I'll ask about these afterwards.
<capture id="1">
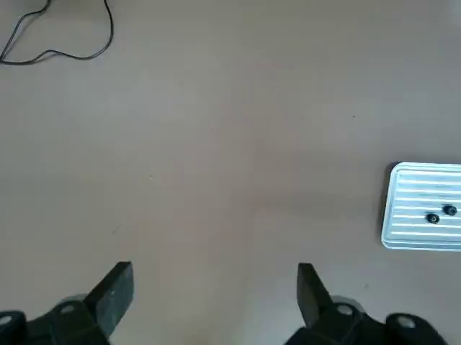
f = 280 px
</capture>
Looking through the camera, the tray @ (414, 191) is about 24.0 inches away.
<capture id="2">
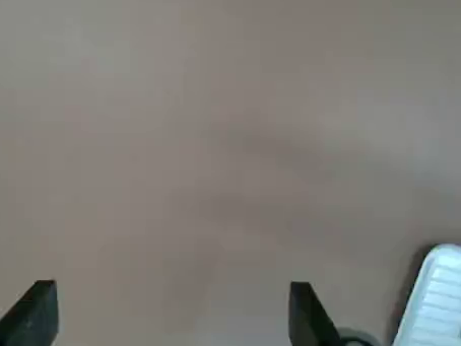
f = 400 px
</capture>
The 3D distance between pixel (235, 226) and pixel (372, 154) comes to 8.4 inches.
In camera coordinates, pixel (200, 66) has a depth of 20.0 inches.
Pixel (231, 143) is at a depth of 21.0 inches.
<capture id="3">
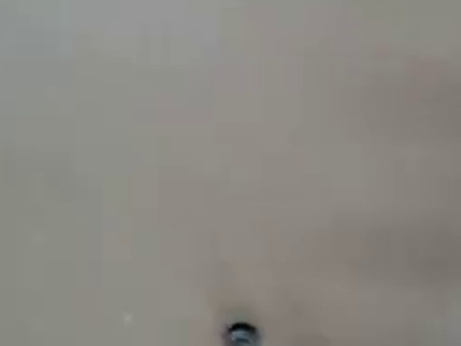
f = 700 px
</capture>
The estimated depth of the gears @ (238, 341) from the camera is 17.9 inches.
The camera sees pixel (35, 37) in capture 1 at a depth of 21.9 inches.
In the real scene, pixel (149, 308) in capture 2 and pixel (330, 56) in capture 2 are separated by 17.0 inches, point to point.
